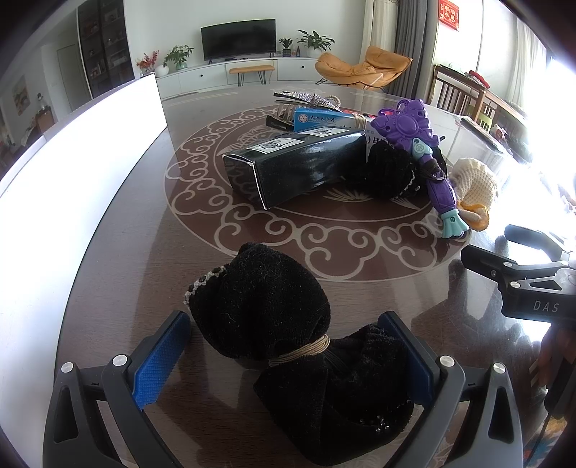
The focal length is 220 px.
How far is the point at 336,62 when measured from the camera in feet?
4.89

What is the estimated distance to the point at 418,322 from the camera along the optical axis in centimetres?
11.2

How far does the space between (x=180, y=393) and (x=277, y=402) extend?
0.192 ft

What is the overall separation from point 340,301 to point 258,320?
0.06m

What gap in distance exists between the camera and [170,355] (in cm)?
8.4

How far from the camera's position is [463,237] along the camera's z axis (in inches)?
5.96

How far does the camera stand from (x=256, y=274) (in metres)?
0.09

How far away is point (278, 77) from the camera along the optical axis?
2.05 metres

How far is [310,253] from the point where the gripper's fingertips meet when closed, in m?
0.04

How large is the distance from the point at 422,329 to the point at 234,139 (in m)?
0.26

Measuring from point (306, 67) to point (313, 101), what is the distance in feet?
8.79

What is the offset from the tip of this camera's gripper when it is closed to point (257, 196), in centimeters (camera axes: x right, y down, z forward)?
(-1.6, -6.9, 0.8)

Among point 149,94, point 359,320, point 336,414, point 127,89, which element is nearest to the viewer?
point 336,414

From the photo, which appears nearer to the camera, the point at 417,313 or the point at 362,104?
the point at 417,313

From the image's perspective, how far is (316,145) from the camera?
13.8 cm

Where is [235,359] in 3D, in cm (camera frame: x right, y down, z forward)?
(-2.4, 5.7, 10.4)

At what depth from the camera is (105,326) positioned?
0.354ft

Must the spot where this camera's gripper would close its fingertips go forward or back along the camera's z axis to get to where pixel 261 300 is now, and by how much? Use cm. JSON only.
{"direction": "back", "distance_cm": 4.7}

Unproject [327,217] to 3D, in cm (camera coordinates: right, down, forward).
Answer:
(3.4, -2.4, 16.2)

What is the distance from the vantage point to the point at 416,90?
164.0 cm

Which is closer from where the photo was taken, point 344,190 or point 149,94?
point 344,190

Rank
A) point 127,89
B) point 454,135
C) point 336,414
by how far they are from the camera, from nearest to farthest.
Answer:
point 336,414, point 127,89, point 454,135

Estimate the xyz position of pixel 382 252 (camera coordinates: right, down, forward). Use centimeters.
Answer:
(6.9, 0.2, 14.3)

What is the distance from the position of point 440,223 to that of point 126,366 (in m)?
0.23

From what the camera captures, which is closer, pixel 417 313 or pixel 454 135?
pixel 417 313

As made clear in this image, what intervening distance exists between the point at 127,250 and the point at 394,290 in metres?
0.19

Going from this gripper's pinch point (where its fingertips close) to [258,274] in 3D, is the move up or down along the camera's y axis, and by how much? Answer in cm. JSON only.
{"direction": "up", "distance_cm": 2.5}
